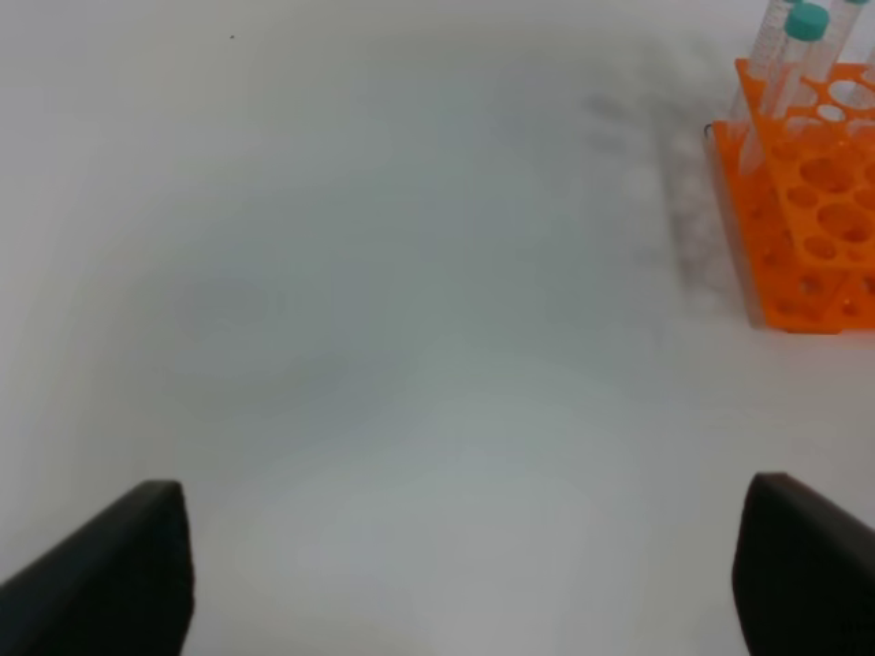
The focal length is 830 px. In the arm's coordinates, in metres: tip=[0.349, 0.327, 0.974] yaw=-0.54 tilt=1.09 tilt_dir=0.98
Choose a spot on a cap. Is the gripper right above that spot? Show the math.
Cap: pixel (807, 23)
Spot straight below the gripper: below the image
Error right in the image: about 0.215 m
Error up in the image: about 0.375 m
Image right, in the arm's axes = (cos(yaw), sin(yaw)) = (cos(-0.54), sin(-0.54)) = (0.858, -0.514)
Image up, in the arm's axes = (-sin(yaw), cos(yaw)) = (0.514, 0.858)
Move = error right * image right + error up * image up = 0.215 * (0.858, -0.514) + 0.375 * (0.514, 0.858) = (0.377, 0.211) m
New position = tip + move = (0.349, 0.327) + (0.377, 0.211) = (0.726, 0.538) m
Distance to move = sqrt(0.377^2 + 0.211^2) = 0.432 m
Lined up (within 0.02 m)? 0.432 >= 0.02, so no
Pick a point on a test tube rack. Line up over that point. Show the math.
Test tube rack: pixel (800, 215)
Spot straight below the gripper: below the image
Error right in the image: about 0.212 m
Error up in the image: about 0.286 m
Image right, in the arm's axes = (cos(yaw), sin(yaw)) = (cos(-0.54), sin(-0.54)) = (0.858, -0.514)
Image up, in the arm's axes = (-sin(yaw), cos(yaw)) = (0.514, 0.858)
Move = error right * image right + error up * image up = 0.212 * (0.858, -0.514) + 0.286 * (0.514, 0.858) = (0.329, 0.136) m
New position = tip + move = (0.349, 0.327) + (0.329, 0.136) = (0.678, 0.463) m
Distance to move = sqrt(0.329^2 + 0.136^2) = 0.356 m
Already lined up (within 0.02 m)? 0.356 >= 0.02, so no
